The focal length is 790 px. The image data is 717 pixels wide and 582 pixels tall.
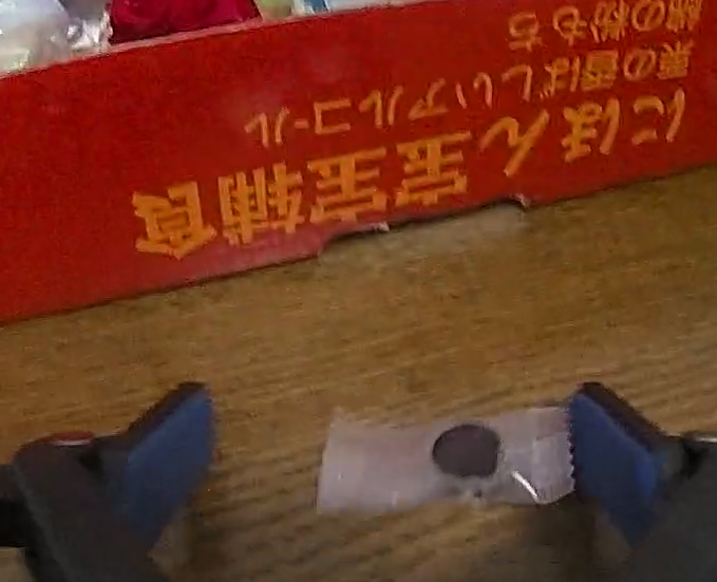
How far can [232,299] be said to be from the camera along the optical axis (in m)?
0.20

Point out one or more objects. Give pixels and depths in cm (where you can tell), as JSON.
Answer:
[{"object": "red box", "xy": [294, 156], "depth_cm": 18.3}, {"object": "clear packet", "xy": [447, 457]}]

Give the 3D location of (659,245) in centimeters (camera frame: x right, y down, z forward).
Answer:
(8.4, -1.2, 21.0)

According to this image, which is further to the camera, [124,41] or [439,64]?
[124,41]

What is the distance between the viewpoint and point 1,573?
14.2cm

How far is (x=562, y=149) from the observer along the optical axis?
0.21 m

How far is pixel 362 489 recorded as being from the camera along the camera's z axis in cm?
16.0

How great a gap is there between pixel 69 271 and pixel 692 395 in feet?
0.50

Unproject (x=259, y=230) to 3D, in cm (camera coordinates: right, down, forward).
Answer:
(-2.5, -1.5, 19.7)

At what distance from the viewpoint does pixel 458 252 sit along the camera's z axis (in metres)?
0.21

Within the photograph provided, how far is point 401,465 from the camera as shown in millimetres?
163

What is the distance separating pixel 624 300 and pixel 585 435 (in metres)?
0.07

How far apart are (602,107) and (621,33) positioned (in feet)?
0.07

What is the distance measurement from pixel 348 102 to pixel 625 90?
0.258ft

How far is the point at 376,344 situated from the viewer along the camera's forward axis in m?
0.19

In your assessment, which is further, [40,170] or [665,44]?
[665,44]

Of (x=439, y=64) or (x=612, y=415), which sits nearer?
(x=612, y=415)

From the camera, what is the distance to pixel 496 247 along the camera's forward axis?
21.1 centimetres
